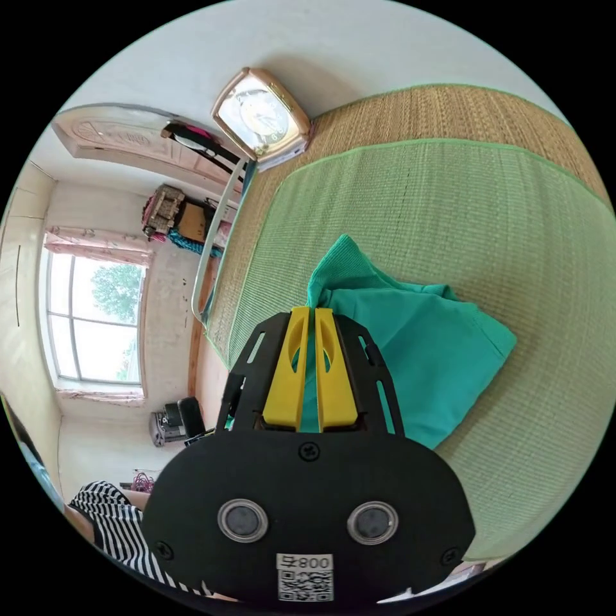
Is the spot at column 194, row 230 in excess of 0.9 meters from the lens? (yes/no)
Yes.
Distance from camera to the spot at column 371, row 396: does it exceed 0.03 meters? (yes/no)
Yes.
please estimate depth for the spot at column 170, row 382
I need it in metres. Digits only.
2.49
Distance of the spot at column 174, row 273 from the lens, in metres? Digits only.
2.13
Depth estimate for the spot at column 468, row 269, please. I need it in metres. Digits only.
0.17
